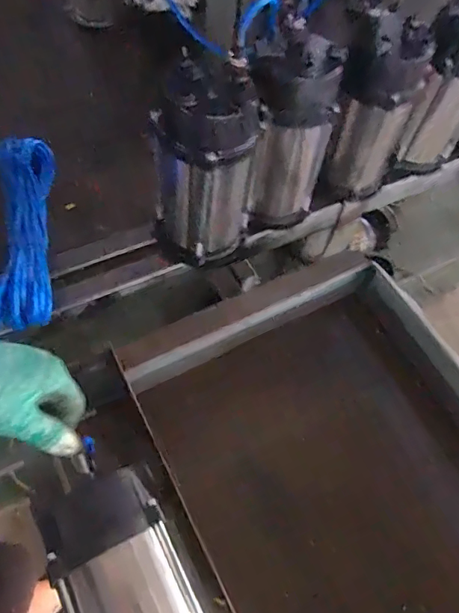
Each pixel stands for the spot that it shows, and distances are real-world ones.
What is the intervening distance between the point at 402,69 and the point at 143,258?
449 mm

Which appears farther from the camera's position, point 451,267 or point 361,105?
point 451,267

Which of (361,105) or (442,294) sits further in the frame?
(442,294)

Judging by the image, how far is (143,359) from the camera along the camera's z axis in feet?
2.066

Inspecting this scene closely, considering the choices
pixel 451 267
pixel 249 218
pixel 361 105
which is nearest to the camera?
pixel 361 105

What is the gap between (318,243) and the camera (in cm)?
85.7

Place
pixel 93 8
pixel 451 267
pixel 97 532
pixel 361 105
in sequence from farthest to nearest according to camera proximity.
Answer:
pixel 451 267 → pixel 93 8 → pixel 361 105 → pixel 97 532

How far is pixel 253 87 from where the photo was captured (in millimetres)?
522

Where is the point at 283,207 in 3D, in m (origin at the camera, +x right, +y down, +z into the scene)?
(0.084, -0.154, 0.707)

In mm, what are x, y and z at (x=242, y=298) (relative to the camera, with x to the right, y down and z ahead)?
(19, -12, 677)

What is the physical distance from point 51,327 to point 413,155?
0.657 m

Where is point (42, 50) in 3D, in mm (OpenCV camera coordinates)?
(-464, -635, 1125)

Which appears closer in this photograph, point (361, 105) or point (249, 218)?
point (361, 105)

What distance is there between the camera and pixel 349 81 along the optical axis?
0.628 metres

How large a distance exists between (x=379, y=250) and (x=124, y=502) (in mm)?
1473

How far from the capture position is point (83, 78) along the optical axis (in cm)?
121.7

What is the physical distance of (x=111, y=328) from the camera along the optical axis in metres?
0.703

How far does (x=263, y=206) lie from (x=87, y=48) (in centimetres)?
79.0

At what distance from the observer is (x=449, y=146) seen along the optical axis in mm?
790

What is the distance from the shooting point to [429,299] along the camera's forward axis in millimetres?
1611

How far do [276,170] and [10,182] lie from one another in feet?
1.323

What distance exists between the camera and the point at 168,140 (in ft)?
1.811

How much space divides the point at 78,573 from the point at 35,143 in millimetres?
640
